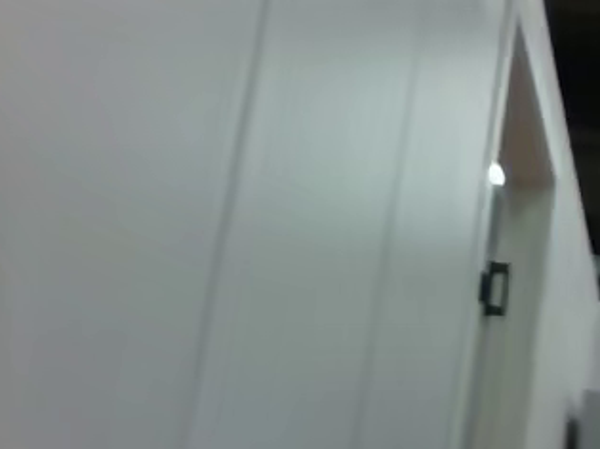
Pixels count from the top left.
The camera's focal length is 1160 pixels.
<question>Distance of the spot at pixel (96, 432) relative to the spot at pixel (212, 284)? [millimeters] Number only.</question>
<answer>107</answer>
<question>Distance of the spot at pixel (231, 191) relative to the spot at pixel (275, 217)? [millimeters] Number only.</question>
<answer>56</answer>
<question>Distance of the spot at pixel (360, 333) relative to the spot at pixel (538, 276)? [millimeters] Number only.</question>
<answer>644</answer>
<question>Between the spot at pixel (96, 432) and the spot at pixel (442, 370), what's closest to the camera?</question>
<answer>spot at pixel (96, 432)</answer>
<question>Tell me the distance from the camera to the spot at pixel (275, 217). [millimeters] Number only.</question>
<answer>579</answer>
